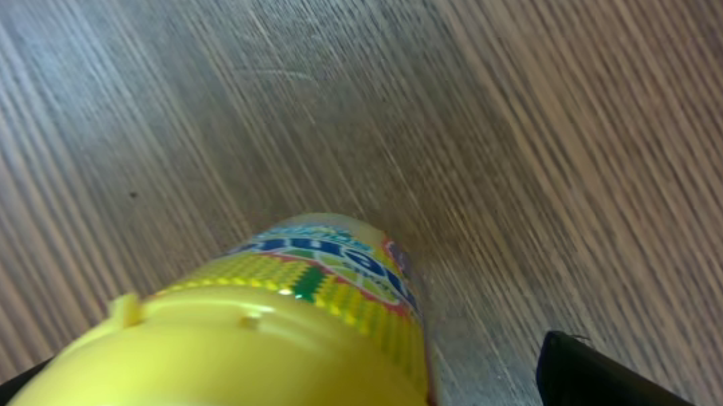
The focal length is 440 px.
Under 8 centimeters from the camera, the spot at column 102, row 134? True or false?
False
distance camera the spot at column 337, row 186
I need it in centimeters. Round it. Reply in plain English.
Around 13 centimeters.
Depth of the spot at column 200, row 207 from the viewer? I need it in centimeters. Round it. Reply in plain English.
I'd say 13 centimeters.
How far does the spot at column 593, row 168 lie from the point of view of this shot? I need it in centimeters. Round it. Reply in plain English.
The camera is 12 centimeters from the spot at column 593, row 168.
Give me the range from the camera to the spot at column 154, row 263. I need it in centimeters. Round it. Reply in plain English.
Maybe 14 centimeters.
